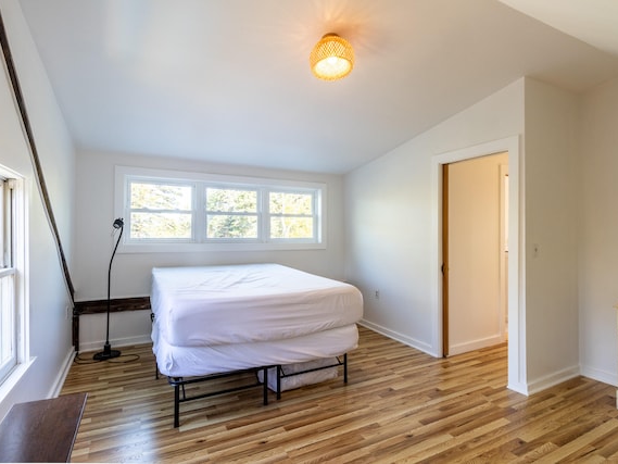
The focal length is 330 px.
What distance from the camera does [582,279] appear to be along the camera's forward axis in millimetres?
2985

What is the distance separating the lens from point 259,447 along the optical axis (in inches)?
78.6

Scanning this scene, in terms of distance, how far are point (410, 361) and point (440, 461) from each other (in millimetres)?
1510

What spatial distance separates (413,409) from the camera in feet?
7.91

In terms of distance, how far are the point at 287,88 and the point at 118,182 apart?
2354mm

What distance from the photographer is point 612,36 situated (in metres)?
1.98

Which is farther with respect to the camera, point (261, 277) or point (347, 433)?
point (261, 277)

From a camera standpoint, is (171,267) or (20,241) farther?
(171,267)

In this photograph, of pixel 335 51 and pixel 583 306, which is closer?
pixel 335 51

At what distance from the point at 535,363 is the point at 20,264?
3.72 m

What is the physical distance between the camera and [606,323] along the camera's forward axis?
2846 millimetres

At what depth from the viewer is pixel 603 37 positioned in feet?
6.68

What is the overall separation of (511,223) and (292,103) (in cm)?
213

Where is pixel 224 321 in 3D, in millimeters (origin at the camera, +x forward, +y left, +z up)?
(2228, 557, -588)

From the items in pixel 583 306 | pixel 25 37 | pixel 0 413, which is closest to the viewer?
pixel 0 413

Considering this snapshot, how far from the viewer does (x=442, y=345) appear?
3421 millimetres

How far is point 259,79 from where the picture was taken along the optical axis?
265 centimetres

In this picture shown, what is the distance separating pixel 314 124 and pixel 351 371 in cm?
243

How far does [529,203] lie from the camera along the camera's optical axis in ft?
8.77

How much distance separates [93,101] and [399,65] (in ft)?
8.21

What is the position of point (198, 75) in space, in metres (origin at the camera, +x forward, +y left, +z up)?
(2.55, 0.83, 1.18)

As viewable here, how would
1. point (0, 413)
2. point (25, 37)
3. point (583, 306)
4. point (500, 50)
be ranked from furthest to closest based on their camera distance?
point (583, 306) → point (500, 50) → point (25, 37) → point (0, 413)

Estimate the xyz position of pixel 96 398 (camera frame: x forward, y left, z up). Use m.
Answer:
(2.60, 1.62, -1.27)
